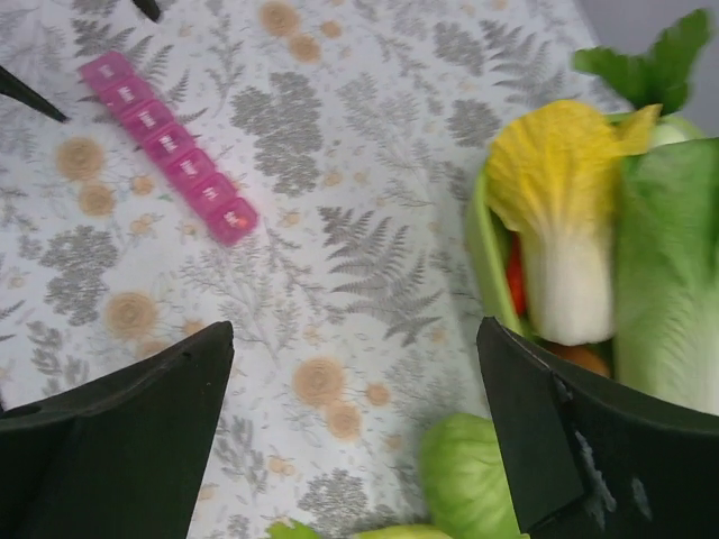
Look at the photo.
Q: The pink pill organiser at pixel (126, 94) right of the gripper? Answer yes or no.
A: no
Q: Robot self-check: advance 650 millimeters in gripper direction; still short of the pink pill organiser at pixel (126, 94)? Answer yes or no.
A: no
